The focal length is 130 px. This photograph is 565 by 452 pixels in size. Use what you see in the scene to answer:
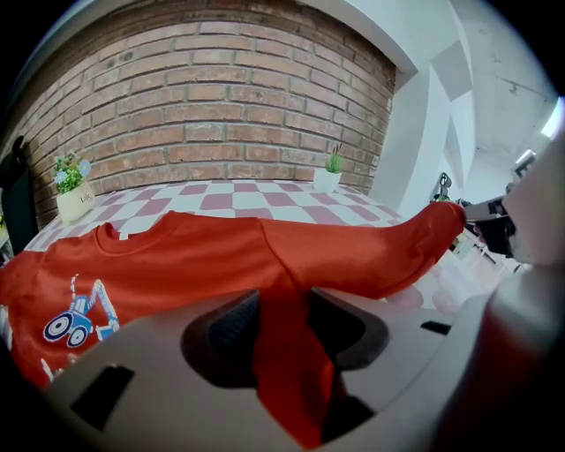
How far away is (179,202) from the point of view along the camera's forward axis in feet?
0.787

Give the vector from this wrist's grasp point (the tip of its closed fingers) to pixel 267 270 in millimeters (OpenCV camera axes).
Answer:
(-21, -10, 14)

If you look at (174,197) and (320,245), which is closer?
(320,245)

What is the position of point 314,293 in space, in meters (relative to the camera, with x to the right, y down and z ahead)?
(0.024, 0.049, 0.089)

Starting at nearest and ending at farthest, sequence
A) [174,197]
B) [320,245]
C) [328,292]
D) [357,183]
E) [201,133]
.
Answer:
[328,292], [320,245], [174,197], [201,133], [357,183]

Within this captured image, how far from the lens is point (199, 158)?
1.112ft

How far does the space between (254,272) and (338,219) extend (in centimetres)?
20.5

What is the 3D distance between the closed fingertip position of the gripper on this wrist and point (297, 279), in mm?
14

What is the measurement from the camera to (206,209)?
22.8 centimetres

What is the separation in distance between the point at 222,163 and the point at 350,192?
1.509 ft

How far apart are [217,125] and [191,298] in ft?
1.393

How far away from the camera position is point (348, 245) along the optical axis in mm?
176

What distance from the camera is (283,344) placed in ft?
0.288

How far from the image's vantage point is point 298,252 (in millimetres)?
152

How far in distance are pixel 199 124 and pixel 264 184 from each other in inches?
10.34

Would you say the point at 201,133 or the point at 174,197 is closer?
the point at 174,197

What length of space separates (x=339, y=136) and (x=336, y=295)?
570 millimetres

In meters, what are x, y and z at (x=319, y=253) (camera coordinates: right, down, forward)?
(0.045, 0.034, 0.156)

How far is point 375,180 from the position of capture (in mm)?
615

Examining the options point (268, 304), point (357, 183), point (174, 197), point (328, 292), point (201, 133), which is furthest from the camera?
point (357, 183)

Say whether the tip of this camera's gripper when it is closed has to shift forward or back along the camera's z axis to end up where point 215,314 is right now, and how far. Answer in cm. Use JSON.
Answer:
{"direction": "back", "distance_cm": 5.5}

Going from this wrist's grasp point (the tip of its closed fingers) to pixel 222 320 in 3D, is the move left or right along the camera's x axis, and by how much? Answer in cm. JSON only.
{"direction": "left", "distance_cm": 3.7}

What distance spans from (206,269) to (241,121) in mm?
409

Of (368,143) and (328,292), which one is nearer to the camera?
(328,292)

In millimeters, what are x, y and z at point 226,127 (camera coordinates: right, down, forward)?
(-161, -284, 320)

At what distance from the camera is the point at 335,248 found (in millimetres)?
168

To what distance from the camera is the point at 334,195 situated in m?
0.395
